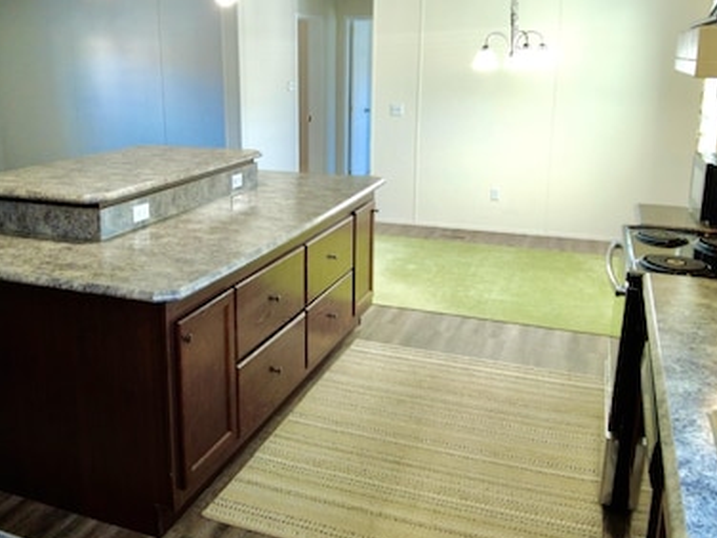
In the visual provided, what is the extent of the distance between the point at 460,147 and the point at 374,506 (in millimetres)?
4579

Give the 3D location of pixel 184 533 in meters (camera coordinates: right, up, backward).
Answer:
(-0.61, -0.91, -2.53)

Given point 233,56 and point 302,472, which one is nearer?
point 302,472

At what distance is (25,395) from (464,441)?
70.5 inches

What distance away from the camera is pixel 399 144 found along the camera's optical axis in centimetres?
693

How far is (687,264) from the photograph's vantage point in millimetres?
2613

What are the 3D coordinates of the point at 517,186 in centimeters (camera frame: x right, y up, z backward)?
(142, 76, -672)

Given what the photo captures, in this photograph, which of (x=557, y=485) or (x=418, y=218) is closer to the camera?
(x=557, y=485)

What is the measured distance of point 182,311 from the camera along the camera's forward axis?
2.32 m

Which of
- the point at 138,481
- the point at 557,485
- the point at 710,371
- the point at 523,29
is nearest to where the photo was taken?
the point at 710,371

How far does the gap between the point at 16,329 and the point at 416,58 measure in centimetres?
505

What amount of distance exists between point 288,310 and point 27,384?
3.76 ft

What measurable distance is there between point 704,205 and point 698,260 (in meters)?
0.57

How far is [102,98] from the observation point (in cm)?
795

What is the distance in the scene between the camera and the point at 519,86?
21.2 feet

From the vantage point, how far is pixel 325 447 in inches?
123

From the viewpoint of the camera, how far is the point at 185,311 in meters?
2.34

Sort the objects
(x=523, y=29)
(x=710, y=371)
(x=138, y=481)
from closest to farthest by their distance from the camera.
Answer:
1. (x=710, y=371)
2. (x=138, y=481)
3. (x=523, y=29)

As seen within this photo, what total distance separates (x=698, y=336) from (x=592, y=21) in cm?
483

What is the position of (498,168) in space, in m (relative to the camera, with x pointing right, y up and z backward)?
(1.25, 0.92, -6.72)

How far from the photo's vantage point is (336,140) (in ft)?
29.7

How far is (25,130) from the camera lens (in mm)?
8537

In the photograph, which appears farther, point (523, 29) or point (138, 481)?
point (523, 29)
